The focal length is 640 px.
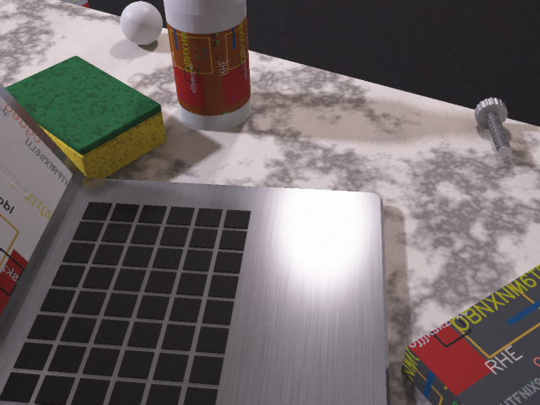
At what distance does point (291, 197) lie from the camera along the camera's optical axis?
43.4 cm

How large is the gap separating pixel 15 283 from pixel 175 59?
20.6 cm

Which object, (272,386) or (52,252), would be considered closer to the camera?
(272,386)

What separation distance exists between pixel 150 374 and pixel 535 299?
21.3 cm

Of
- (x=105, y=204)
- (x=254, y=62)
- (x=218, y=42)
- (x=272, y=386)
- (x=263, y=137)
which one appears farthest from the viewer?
(x=254, y=62)

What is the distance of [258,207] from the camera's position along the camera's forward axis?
42.7 centimetres

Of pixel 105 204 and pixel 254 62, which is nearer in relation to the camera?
pixel 105 204

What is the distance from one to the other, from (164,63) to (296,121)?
15.2 centimetres

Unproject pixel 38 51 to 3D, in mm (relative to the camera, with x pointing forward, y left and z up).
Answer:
(612, 223, 146)

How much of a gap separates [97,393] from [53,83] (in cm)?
27.4

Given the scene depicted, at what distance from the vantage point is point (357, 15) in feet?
2.908

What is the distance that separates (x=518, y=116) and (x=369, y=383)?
2.094 ft

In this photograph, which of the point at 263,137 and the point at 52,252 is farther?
the point at 263,137

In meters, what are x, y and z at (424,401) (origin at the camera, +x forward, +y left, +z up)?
(0.333, -0.081, -0.104)

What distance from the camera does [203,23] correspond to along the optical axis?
447 millimetres

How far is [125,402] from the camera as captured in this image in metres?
0.322

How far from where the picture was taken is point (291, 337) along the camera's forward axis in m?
0.349

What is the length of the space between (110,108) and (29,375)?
0.705 feet

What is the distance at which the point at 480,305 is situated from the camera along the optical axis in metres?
0.349

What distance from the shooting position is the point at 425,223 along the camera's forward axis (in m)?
0.429

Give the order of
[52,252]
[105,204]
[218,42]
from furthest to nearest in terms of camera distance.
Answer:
[218,42] > [105,204] > [52,252]

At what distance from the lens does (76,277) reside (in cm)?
38.4

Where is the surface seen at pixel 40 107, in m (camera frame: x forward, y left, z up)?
(0.479, 0.173, 0.071)
